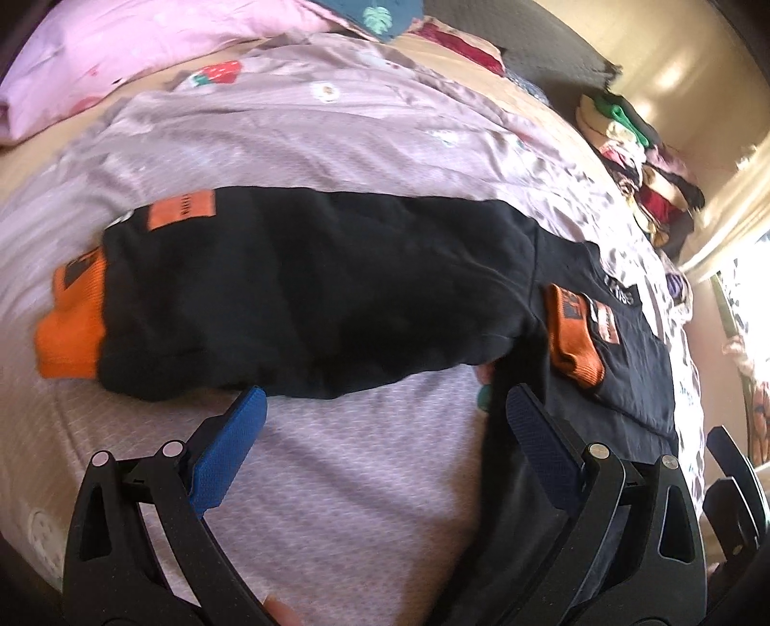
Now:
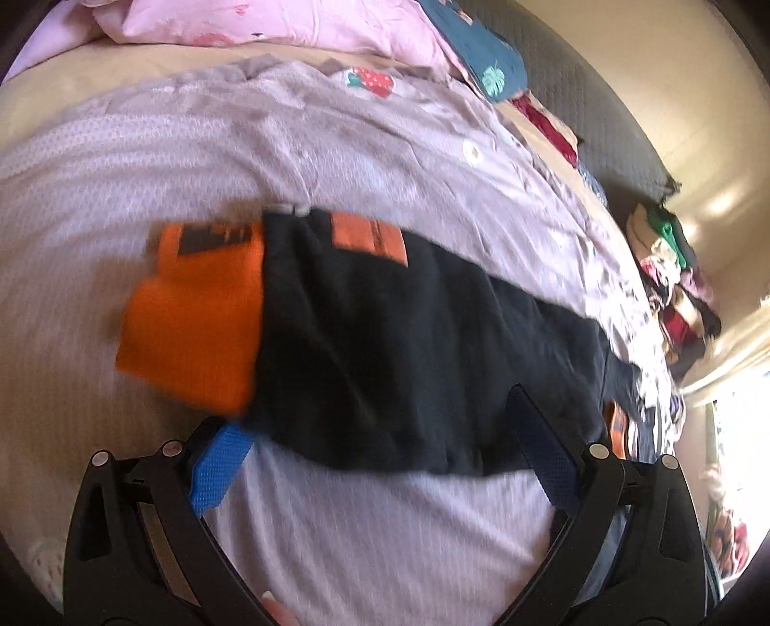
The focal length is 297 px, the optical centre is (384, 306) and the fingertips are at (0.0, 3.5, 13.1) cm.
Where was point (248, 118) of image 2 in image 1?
[98, 164]
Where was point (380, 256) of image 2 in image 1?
[185, 220]
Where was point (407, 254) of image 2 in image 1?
[216, 207]
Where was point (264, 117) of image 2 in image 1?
[107, 157]
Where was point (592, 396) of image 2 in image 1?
[502, 282]
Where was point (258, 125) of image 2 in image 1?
[104, 166]
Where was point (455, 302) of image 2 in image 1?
[274, 231]
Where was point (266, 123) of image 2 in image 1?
[108, 161]
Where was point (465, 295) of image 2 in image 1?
[286, 221]
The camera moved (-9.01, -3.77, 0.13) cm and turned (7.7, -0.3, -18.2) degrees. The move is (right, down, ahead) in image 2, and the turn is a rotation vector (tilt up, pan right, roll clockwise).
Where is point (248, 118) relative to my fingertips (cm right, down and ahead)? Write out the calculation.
Match in image 1: (98, 164)
Lens distortion: too large to triangulate
Depth ≈ 14.3 cm
Right of the camera ≈ -8.4 cm
Down from the camera ≈ -11.7 cm
From the fingertips = (right, down, depth) − fingertips = (-8.4, -11.7, 14.3) − (0.0, 3.5, 13.1) = (-8.4, -15.2, 1.2) cm
If I closed now, would that point be between the fingertips? no
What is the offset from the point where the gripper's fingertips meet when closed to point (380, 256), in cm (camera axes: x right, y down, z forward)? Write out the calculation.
Match in image 1: (185, 220)
Lens distortion: too large to triangulate
Depth ≈ 14.0 cm
Right of the camera = (x − centre x) × depth ÷ focal length = (380 − 384) × 14.0 ÷ 297 = -0.2 cm
Down from the camera = (y − centre y) × depth ÷ focal length = (256 − 306) × 14.0 ÷ 297 = -2.4 cm
From the fingertips = (right, down, depth) − fingertips = (-0.2, -2.4, 14.0) − (0.0, 3.5, 13.1) = (-0.2, -5.9, 0.9) cm
If I closed now, would that point be between the fingertips? no
